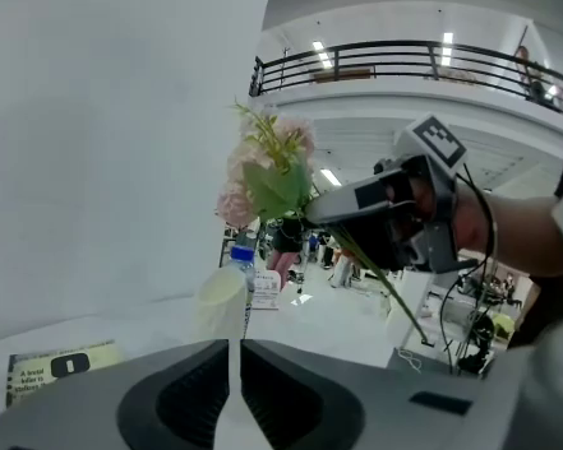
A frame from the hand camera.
What's farther from the viewpoint: the surface at x=250, y=207 or the surface at x=98, y=302?
[A] the surface at x=98, y=302
[B] the surface at x=250, y=207
A
I'm wondering how far the surface at x=370, y=134 is from the surface at x=253, y=91.
[A] 5092 millimetres
[B] 8111 millimetres
[C] 3196 millimetres
[D] 2006 millimetres
D
Is the surface at x=92, y=295 at a shallower depth than the surface at x=382, y=110?
[A] Yes
[B] No
A
please estimate depth for the surface at x=370, y=134
[A] 1813 millimetres
[B] 2945 millimetres
B
In this image, which is closer: the surface at x=253, y=91 or the surface at x=261, y=311?
[A] the surface at x=261, y=311
[B] the surface at x=253, y=91
A
